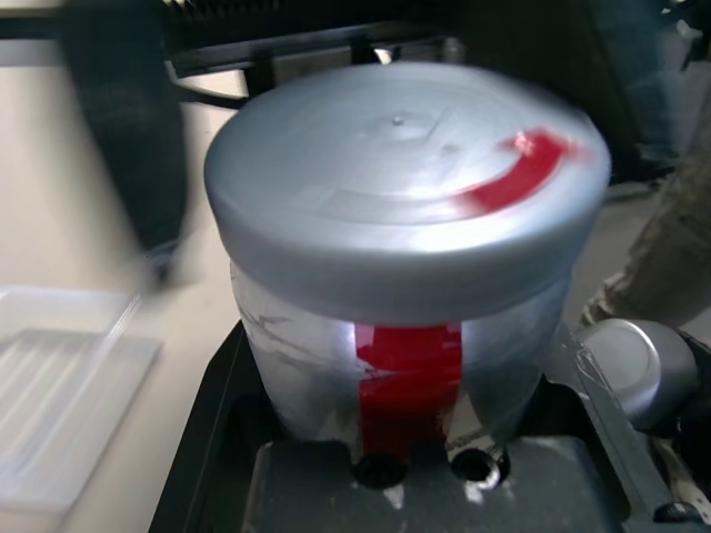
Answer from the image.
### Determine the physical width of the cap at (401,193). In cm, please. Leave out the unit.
5.2

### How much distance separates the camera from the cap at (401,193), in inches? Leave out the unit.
2.2

